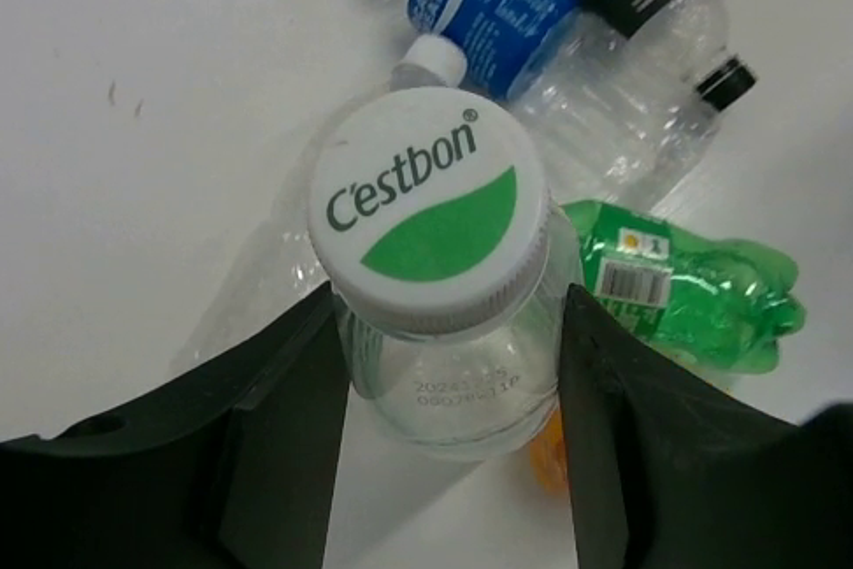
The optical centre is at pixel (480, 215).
Operator: Could you estimate the x, y, z coordinates of the green bottle relative to the camera? I'd like them in cm, and the axes are x right, y down, z forward.
Robot: (10.0, 3.8, 29.9)
